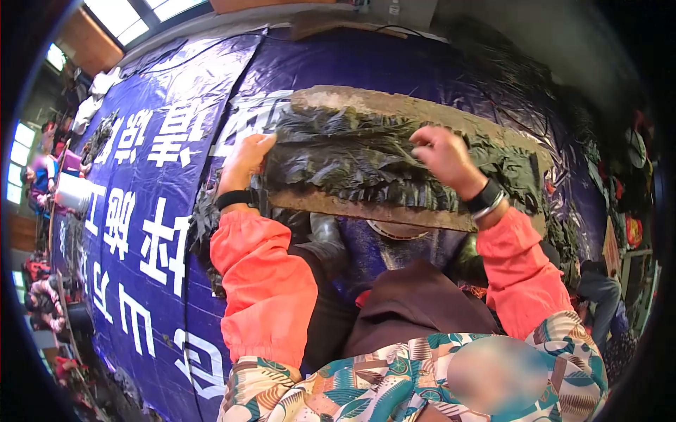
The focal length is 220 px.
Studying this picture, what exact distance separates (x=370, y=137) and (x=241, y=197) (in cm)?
26.8

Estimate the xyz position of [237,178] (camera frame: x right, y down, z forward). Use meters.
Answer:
(-0.157, -0.051, 0.306)

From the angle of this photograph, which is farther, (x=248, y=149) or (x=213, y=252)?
(x=248, y=149)

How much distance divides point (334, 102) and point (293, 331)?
44.5 centimetres

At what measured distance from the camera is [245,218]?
28.4cm

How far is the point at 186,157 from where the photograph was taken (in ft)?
2.858

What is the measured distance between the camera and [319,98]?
440mm

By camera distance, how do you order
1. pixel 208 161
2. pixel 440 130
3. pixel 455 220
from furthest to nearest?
pixel 208 161 > pixel 455 220 > pixel 440 130

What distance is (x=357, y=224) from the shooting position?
2.602 feet

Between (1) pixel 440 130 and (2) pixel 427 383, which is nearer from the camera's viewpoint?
(2) pixel 427 383

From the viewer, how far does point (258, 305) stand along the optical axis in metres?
0.229

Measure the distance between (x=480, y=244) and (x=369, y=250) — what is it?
49.1 centimetres

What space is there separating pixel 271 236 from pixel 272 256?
3.7 centimetres

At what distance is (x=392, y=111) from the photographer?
43.0 centimetres

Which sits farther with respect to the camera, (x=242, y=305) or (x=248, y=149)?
(x=248, y=149)

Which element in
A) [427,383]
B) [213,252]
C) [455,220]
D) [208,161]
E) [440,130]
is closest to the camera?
[427,383]

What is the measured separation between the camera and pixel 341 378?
0.186 meters

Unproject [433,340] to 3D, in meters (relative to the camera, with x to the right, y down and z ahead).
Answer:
(0.121, 0.166, 0.223)

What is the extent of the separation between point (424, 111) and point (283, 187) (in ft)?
1.157

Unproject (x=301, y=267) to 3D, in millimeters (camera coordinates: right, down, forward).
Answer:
(-55, 82, 306)

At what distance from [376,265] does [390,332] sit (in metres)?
0.458

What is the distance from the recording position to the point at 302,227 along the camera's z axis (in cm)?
76.8

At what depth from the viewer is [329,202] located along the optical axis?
39.8 centimetres
